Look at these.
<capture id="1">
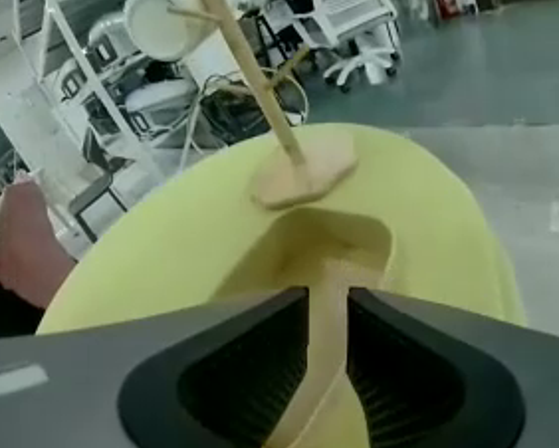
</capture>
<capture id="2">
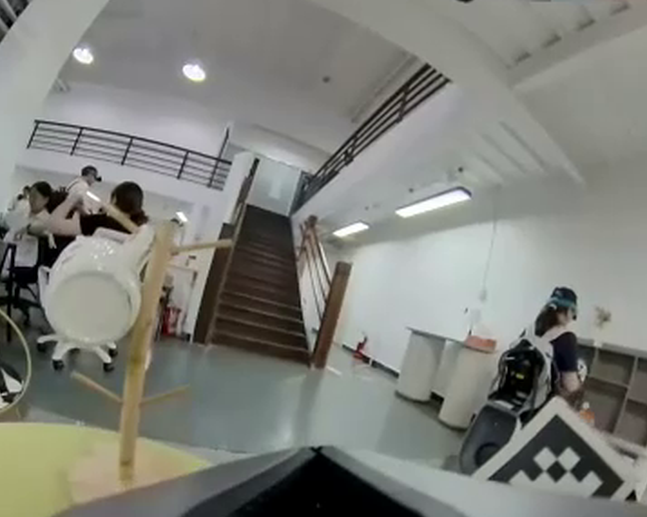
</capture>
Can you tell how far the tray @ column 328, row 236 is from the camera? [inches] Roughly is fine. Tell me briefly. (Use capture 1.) Close to 12 inches.
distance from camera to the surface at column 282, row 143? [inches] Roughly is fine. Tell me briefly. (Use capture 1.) 14 inches from the camera.
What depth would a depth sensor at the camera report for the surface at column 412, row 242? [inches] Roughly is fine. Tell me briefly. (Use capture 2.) It's about 163 inches away.
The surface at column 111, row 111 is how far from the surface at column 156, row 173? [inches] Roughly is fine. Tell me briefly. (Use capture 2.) I'd say 88 inches.
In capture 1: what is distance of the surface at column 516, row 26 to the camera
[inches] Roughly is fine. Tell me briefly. Looks like 48 inches.
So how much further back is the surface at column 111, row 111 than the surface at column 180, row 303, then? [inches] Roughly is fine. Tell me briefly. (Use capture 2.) 119 inches more distance.
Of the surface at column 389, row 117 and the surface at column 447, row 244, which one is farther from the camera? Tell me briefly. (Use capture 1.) That's the surface at column 389, row 117.
